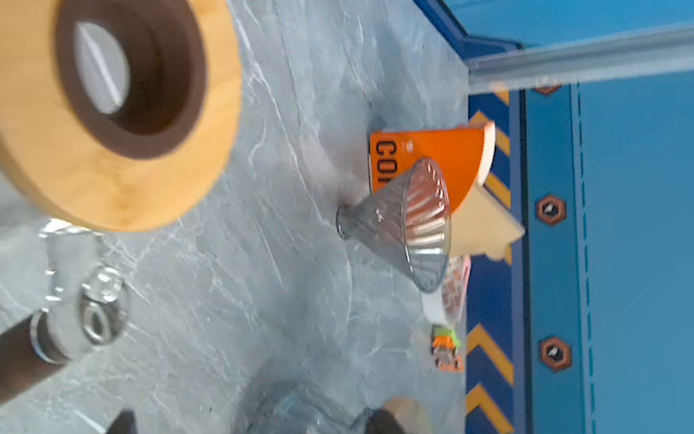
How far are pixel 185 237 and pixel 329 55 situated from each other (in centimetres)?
24.2

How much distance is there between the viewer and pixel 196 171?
0.580 ft

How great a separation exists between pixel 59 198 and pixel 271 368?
12.32 inches

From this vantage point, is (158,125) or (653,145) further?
(653,145)

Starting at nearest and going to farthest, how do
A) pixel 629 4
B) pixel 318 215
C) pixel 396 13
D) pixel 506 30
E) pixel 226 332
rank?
1. pixel 226 332
2. pixel 318 215
3. pixel 396 13
4. pixel 629 4
5. pixel 506 30

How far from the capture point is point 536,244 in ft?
2.94

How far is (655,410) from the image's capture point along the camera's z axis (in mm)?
815

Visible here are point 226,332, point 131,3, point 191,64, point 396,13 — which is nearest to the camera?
point 131,3

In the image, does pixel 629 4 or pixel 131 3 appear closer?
pixel 131 3

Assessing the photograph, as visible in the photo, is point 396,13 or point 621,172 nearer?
point 396,13

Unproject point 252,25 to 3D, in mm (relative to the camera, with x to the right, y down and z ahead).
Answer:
(-76, -141, 394)

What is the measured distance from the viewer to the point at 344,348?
1.733ft

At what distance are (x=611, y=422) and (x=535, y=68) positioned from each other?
486 mm

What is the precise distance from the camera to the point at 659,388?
815 millimetres

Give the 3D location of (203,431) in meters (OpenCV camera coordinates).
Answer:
(-0.098, 0.130, 0.358)

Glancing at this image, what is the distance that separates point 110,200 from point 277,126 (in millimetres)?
286

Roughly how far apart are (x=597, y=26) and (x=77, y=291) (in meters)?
0.84

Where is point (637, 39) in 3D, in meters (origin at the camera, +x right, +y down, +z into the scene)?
(0.413, -0.249, 0.832)

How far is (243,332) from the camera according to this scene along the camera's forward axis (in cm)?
39.1

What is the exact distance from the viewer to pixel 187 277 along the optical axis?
1.114 ft

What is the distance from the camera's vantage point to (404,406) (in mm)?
373

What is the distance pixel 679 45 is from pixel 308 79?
0.62 metres

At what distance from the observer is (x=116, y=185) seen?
0.482ft
